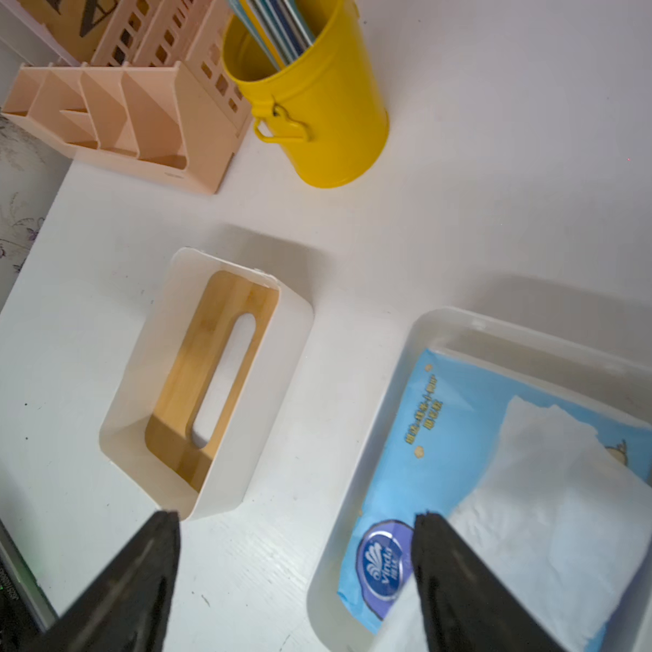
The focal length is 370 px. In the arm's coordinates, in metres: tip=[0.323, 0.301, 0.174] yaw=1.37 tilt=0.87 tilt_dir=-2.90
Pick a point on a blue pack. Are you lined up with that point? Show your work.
Blue pack: pixel (439, 449)
Where the gripper would land if lowered straight down: (386, 489)
Gap right in the picture ~ 0.028 m
Gap up in the picture ~ 0.019 m
Picture right, in the arm's axes = (cos(yaw), sin(yaw)) = (cos(1.37), sin(1.37)) = (0.199, 0.980)
Picture up, in the arm's axes = (-sin(yaw), cos(yaw)) = (-0.980, 0.199)
Move = gap right * picture right + gap up * picture up = 0.028 * (0.199, 0.980) + 0.019 * (-0.980, 0.199) = (-0.013, 0.031) m
Target = tip + move = (0.323, 0.301) + (-0.013, 0.031) = (0.310, 0.332) m
Length of the move = sqrt((-0.013)**2 + 0.031**2) = 0.034 m
Lined up (within 0.02 m)? 0.034 >= 0.02, so no
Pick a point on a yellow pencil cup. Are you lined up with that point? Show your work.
Yellow pencil cup: pixel (315, 102)
Where the gripper would land if lowered straight down: (386, 489)
Gap right in the picture ~ -0.026 m
Gap up in the picture ~ 0.223 m
Picture right, in the arm's axes = (cos(yaw), sin(yaw)) = (cos(1.37), sin(1.37)) = (0.199, 0.980)
Picture up, in the arm's axes = (-sin(yaw), cos(yaw)) = (-0.980, 0.199)
Move = gap right * picture right + gap up * picture up = -0.026 * (0.199, 0.980) + 0.223 * (-0.980, 0.199) = (-0.224, 0.019) m
Target = tip + move = (0.323, 0.301) + (-0.224, 0.019) = (0.099, 0.320) m
Length of the move = sqrt((-0.224)**2 + 0.019**2) = 0.225 m
Lined up (within 0.02 m)? 0.225 >= 0.02, so no
